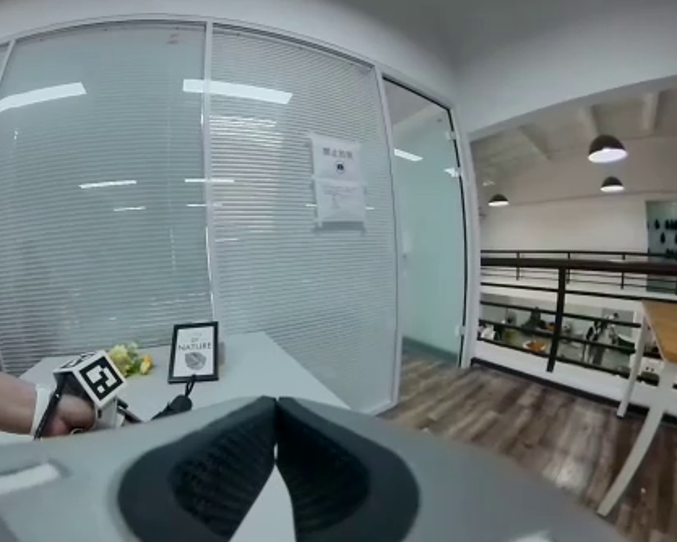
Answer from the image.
Say the depth of pixel (288, 208).
a. 177 cm
b. 119 cm
Answer:
b.
Checking: how far is pixel (429, 387) from my camera right now?
a. 108 cm
b. 195 cm
Answer:
b.
Say which is more distant from the camera: pixel (474, 138) or pixel (340, 52).
a. pixel (340, 52)
b. pixel (474, 138)
Answer:
b.
How much farther off is pixel (370, 140) than pixel (301, 195)?
a. 27 cm
b. 57 cm
c. 122 cm
d. 13 cm
Answer:
a.
How far off is pixel (182, 101) from whoever took this picture?
a. 86 cm
b. 187 cm
Answer:
a.
What distance separates pixel (474, 138) from pixel (182, 101)?
a. 130 cm
b. 257 cm
Answer:
b.
If you measured straight from pixel (429, 387) to pixel (370, 140) with a ruler, what would you get?
a. 48 cm
b. 190 cm
c. 95 cm
d. 381 cm
Answer:
b.
I'd like to know the distance between pixel (340, 52) and pixel (301, 195).
a. 109 cm
b. 206 cm
c. 732 cm
d. 388 cm
Answer:
a.
